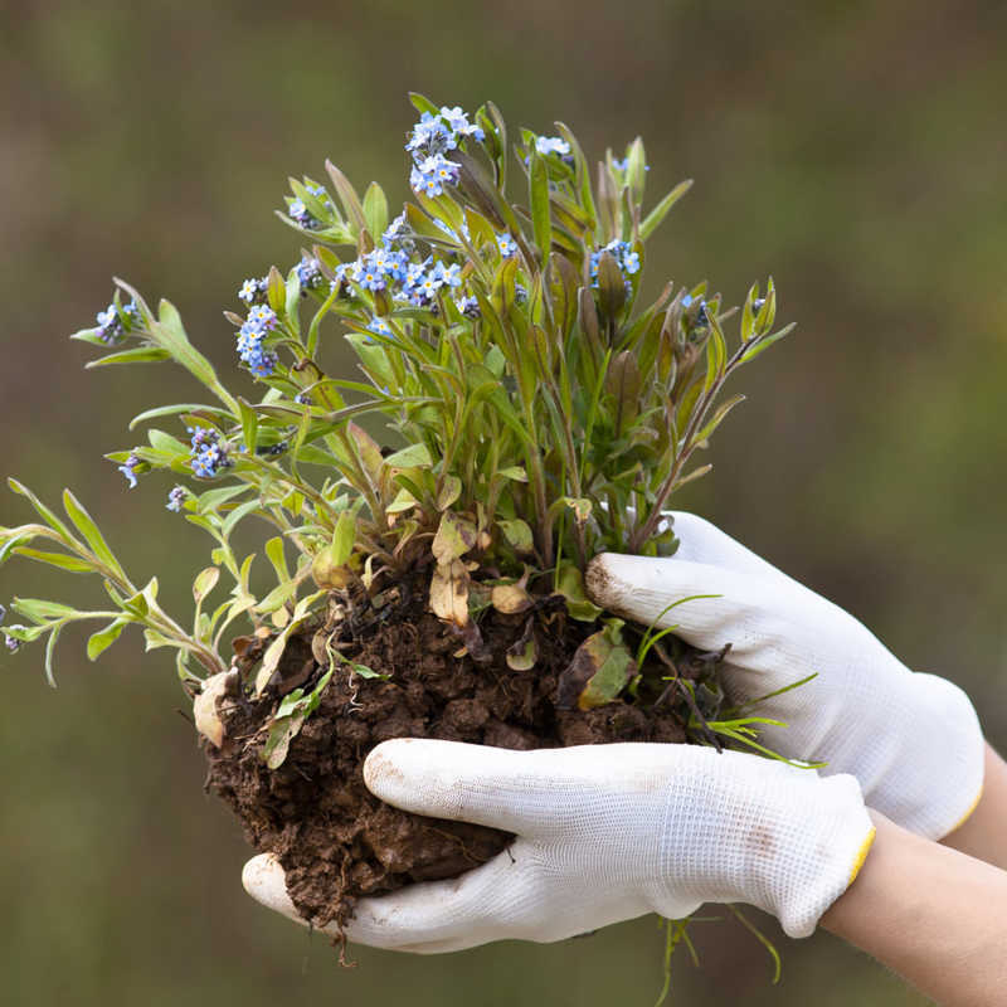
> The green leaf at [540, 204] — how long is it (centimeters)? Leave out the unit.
3.5
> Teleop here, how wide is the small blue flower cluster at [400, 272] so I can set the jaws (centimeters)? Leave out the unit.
3.9
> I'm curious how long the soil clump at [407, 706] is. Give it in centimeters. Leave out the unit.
17.0
